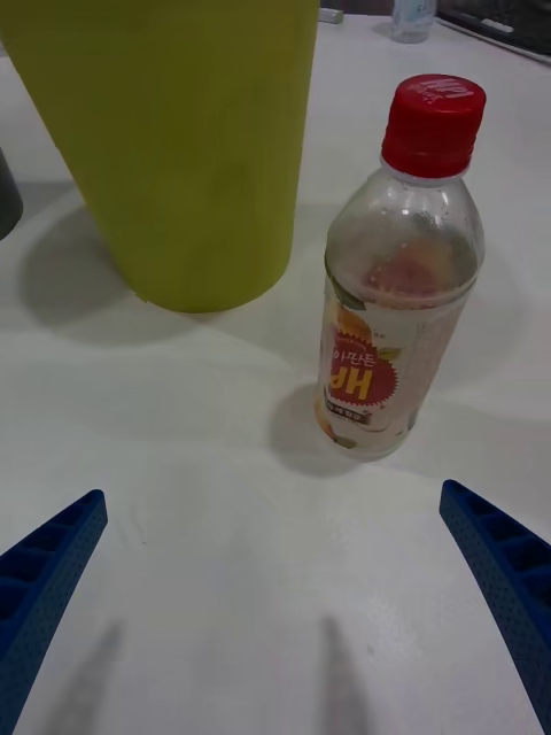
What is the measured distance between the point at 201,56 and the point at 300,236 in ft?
0.718

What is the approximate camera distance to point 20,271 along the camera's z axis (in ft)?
1.370

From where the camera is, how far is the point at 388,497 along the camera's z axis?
0.277 meters

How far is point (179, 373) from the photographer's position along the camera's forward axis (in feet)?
1.115

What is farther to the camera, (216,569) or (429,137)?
(216,569)

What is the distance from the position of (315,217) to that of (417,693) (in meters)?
0.383

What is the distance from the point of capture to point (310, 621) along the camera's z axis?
0.772ft

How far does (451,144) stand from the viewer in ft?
0.482

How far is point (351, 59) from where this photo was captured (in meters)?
0.664

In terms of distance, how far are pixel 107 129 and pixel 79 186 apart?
0.229 ft

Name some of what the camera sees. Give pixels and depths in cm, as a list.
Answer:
- bottle (396, 286): 17.8 cm
- green bin (172, 139): 25.2 cm

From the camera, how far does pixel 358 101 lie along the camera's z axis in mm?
583

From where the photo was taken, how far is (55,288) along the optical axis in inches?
15.82

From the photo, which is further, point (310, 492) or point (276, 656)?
point (310, 492)

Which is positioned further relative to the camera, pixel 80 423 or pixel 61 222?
pixel 61 222

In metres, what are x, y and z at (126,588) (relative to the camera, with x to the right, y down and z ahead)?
(-0.080, 0.121, 0.248)

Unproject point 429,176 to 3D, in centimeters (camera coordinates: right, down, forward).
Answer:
(5.6, -6.9, 15.8)

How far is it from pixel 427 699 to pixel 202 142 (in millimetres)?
313
